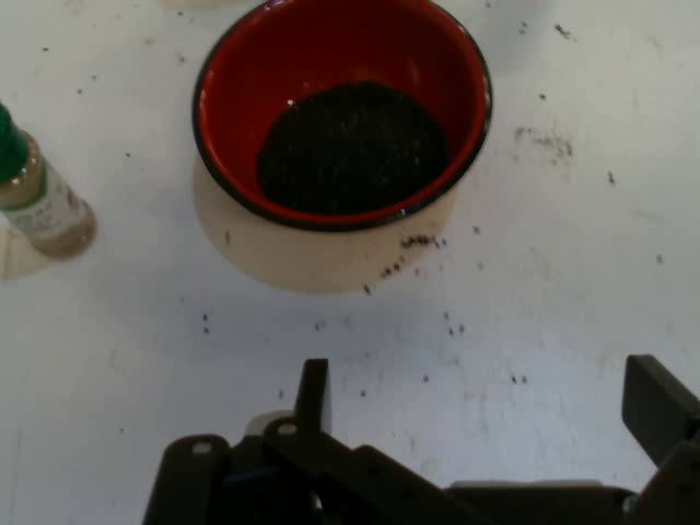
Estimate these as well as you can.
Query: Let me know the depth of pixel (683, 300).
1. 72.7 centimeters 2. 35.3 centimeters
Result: 2. 35.3 centimeters
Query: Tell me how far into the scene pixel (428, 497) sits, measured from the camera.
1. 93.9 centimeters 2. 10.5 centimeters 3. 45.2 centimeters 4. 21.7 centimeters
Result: 2. 10.5 centimeters
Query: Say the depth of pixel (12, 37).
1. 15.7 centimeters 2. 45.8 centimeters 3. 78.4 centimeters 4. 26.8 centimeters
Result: 2. 45.8 centimeters
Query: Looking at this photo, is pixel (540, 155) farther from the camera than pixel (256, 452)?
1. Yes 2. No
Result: 1. Yes
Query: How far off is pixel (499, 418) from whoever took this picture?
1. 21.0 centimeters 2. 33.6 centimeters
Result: 2. 33.6 centimeters
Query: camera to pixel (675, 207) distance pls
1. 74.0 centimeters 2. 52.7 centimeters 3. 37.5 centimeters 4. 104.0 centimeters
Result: 3. 37.5 centimeters
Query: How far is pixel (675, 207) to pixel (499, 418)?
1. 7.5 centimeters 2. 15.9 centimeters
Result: 2. 15.9 centimeters
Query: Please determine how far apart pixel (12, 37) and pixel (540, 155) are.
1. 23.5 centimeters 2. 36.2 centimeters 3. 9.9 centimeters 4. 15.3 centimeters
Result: 2. 36.2 centimeters
